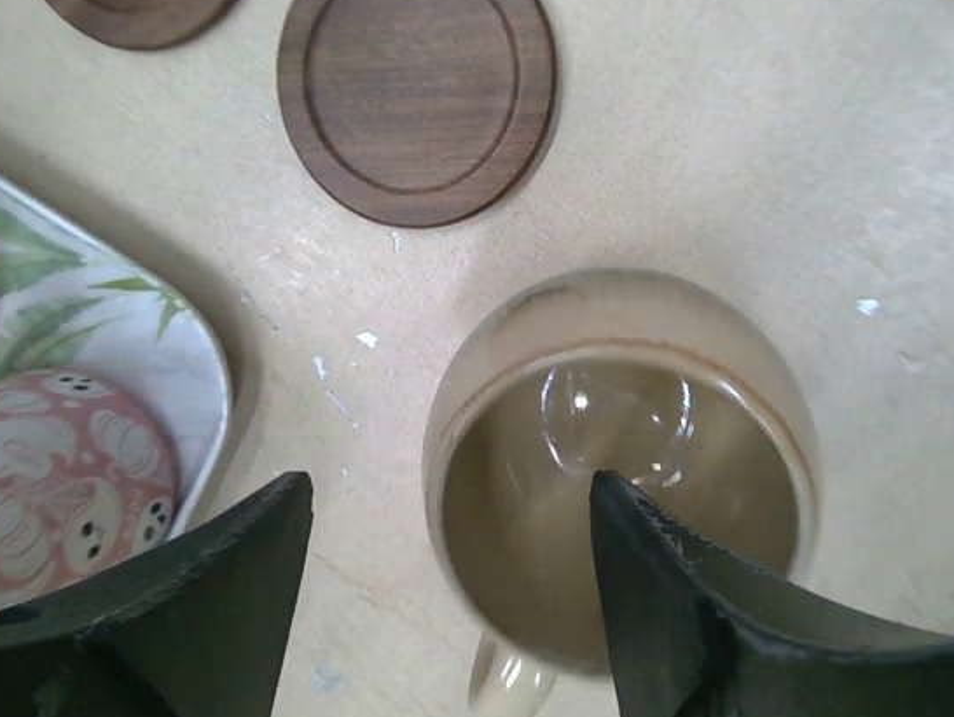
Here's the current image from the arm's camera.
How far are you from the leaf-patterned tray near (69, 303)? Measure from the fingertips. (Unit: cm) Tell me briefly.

My estimate: 19.1 cm.

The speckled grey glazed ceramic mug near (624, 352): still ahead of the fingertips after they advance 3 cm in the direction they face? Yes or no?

No.

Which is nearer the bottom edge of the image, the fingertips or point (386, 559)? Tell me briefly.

Point (386, 559) is closer to the bottom edge than the fingertips.

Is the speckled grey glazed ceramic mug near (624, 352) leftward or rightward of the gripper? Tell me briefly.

Right, that's it.

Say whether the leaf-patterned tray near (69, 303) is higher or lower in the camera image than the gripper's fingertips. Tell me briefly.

In the camera image, the leaf-patterned tray near (69, 303) appears higher than the gripper's fingertips.

